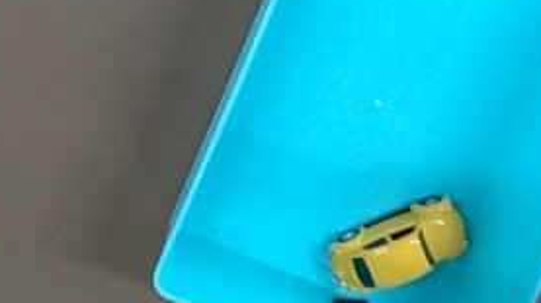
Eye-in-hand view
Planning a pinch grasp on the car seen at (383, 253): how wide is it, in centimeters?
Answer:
4.8
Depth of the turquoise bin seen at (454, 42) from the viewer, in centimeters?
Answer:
57.3
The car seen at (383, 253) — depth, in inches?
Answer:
21.8
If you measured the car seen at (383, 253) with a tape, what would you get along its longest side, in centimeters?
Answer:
10.6
